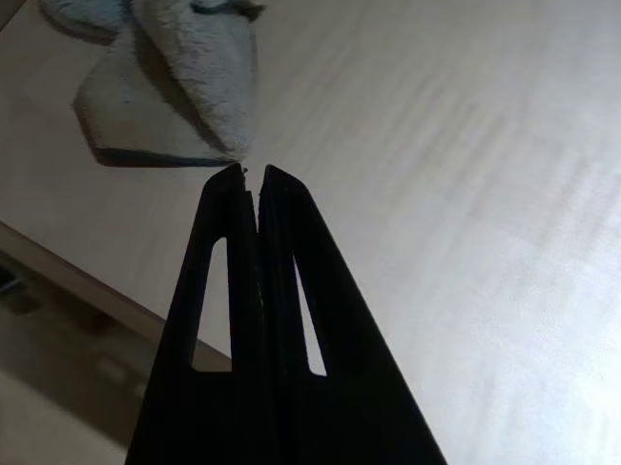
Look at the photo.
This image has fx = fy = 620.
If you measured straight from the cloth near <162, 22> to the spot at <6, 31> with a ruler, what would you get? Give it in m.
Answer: Approximately 0.111 meters.
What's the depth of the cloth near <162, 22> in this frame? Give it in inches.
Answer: It's about 11.7 inches away.
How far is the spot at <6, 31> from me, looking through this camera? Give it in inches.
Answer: 13.2 inches from the camera.
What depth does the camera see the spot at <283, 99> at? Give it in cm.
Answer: Depth: 35.8 centimeters.
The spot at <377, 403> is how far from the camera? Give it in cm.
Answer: The camera is 8.4 centimeters from the spot at <377, 403>.
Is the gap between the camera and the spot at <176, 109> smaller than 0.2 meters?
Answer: no
